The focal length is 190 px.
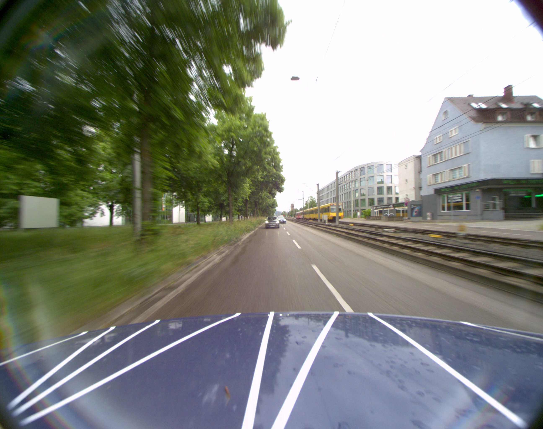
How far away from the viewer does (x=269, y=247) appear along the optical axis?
32.3 feet

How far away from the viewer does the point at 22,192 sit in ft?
51.3

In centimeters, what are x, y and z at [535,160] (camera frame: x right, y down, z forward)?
(3143, -669, 2276)

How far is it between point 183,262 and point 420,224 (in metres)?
27.4

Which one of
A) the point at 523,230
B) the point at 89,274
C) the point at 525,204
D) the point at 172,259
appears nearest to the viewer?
the point at 89,274

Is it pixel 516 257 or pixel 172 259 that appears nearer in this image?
pixel 172 259

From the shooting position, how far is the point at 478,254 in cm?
691

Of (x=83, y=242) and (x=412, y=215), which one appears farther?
(x=412, y=215)

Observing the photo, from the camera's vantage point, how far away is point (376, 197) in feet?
200

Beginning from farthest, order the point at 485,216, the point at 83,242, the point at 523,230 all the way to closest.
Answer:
1. the point at 485,216
2. the point at 523,230
3. the point at 83,242

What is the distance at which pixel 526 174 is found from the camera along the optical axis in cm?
2277

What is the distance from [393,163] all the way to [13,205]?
74.6 meters

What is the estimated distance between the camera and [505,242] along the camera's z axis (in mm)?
9509

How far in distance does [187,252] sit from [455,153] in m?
35.7

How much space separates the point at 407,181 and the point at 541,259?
40.4 metres

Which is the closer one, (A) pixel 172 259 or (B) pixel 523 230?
(A) pixel 172 259

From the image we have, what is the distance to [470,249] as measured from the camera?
783 cm

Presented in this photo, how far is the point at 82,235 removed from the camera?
26.2 feet

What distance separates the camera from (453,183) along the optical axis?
26.3 m

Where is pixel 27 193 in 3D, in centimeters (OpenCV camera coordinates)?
(-1820, -175, 1414)

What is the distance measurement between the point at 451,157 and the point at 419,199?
12697mm

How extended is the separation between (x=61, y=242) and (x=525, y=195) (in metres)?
41.5

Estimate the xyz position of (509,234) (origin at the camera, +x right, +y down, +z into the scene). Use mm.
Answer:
(15986, 1221, 12876)
